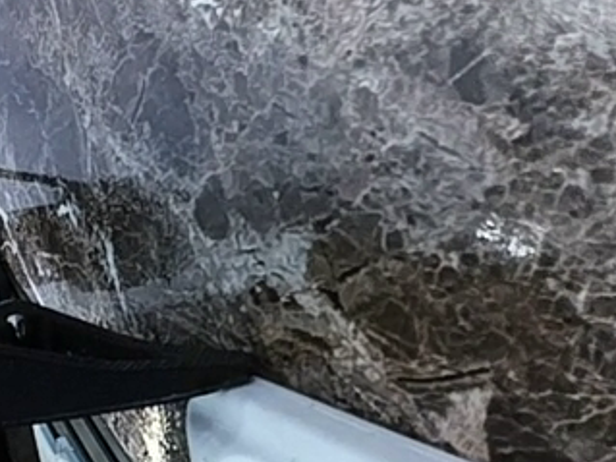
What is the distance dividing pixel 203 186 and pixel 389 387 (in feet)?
0.238

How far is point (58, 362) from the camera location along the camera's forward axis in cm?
12.9

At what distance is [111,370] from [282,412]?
1.48 inches

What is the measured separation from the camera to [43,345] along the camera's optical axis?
0.534 feet

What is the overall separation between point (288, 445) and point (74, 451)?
243mm

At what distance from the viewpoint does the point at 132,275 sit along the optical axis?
0.694 feet

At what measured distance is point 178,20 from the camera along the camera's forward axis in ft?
0.534

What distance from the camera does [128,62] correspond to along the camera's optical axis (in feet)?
0.623

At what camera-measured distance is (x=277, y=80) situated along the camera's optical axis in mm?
134

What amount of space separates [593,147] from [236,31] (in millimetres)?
87

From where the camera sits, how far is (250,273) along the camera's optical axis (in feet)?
0.499

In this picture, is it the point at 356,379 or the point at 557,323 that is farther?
the point at 356,379

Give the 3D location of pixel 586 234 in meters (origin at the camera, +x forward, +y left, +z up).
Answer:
(0.084, -0.037, 0.000)

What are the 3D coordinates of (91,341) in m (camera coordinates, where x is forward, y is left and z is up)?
(0.161, 0.055, -0.028)

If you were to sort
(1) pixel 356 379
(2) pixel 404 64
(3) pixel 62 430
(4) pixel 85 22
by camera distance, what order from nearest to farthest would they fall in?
(2) pixel 404 64 → (1) pixel 356 379 → (4) pixel 85 22 → (3) pixel 62 430

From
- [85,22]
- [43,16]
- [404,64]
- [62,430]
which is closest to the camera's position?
[404,64]

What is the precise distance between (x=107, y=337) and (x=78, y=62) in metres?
0.114

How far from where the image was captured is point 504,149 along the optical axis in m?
0.092

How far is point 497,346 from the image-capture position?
0.323ft

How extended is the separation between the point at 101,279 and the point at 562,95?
19.3 cm

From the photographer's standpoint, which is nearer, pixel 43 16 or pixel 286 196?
pixel 286 196

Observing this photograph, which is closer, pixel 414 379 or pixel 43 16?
pixel 414 379

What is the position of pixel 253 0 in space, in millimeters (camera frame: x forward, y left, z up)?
(136, 11, 49)
